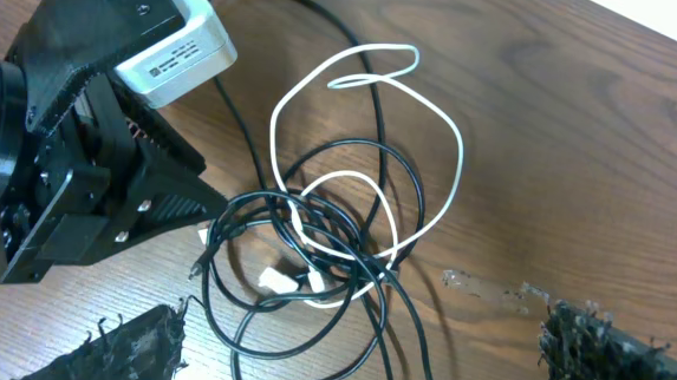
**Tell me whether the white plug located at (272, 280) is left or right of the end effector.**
Left.

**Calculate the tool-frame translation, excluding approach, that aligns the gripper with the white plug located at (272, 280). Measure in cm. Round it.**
Left: 7 cm and down: 11 cm.

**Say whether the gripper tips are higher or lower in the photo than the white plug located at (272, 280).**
Lower.

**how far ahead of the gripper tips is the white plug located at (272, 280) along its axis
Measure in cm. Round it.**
18 cm.

